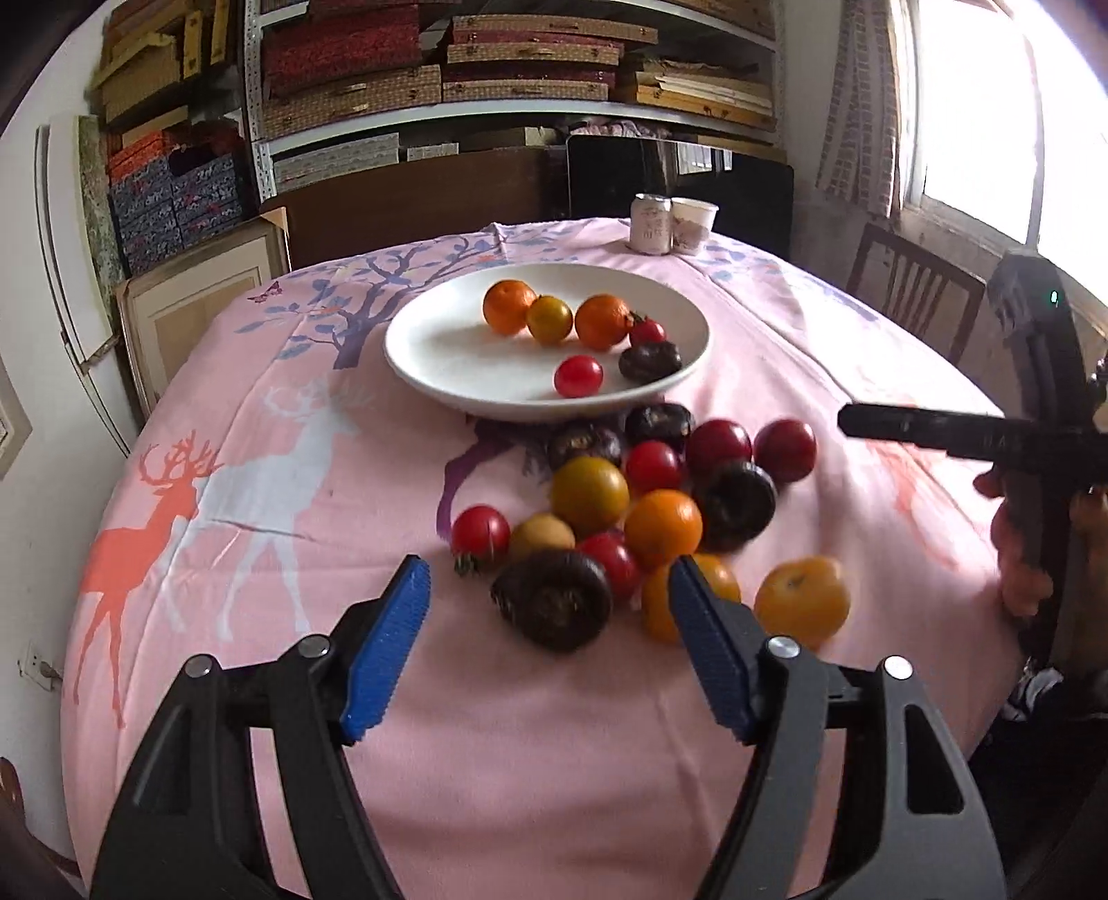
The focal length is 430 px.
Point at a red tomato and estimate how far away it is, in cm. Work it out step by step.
Location: (579, 376)
Opposite edges: (554, 376), (603, 376)
Size in the image = 603 − 554 = 49 px
Real size ≈ 3.2 cm
Distance = focal length × real size / size in the image = 430 × 3.2 / 49 = 28.1 cm
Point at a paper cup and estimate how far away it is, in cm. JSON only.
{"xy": [694, 217], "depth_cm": 54.1}
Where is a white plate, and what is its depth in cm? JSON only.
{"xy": [440, 345], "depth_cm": 34.0}
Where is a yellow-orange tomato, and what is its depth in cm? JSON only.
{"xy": [802, 601], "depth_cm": 14.0}
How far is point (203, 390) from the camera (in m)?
0.313
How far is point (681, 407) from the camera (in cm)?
25.3
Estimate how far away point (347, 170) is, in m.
0.967
